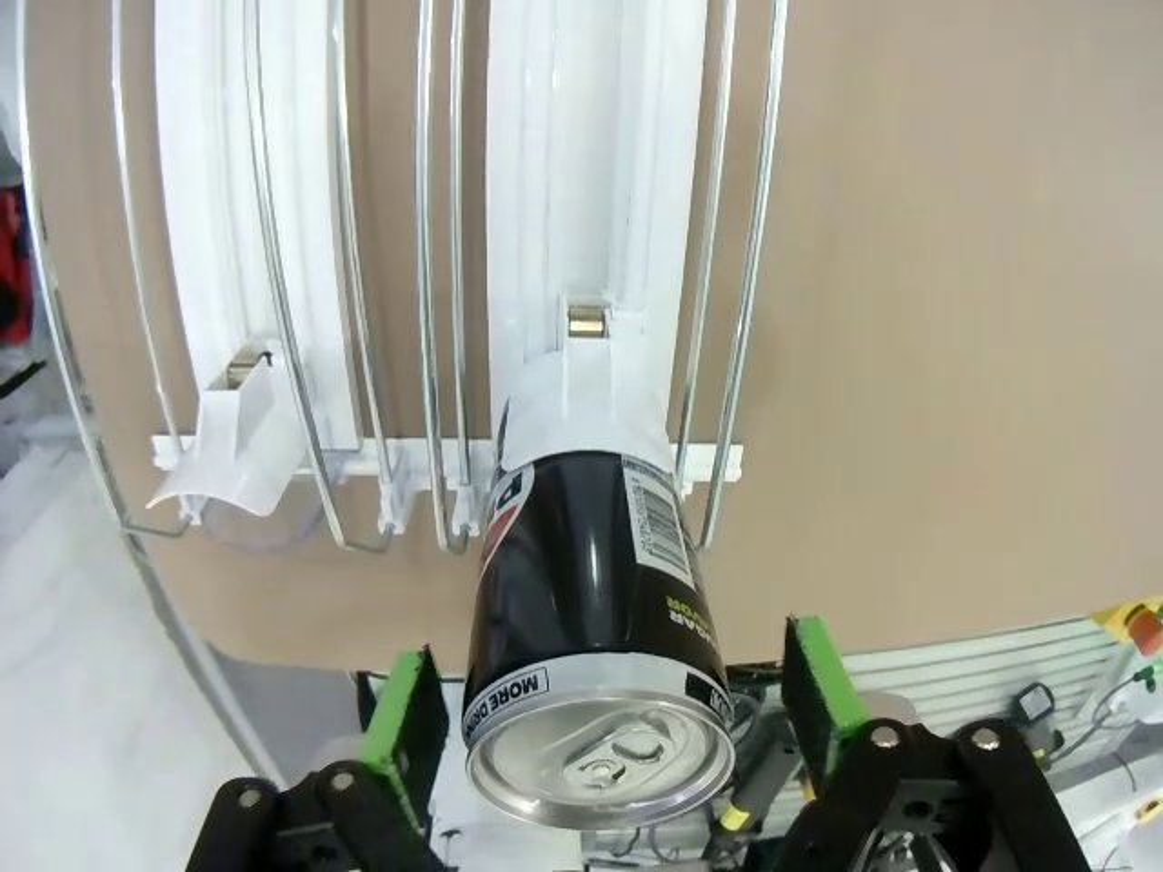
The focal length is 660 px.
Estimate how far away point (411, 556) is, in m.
0.282
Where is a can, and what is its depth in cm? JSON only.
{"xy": [595, 727], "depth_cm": 10.8}
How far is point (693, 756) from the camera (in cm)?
11.5
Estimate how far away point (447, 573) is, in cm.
28.8
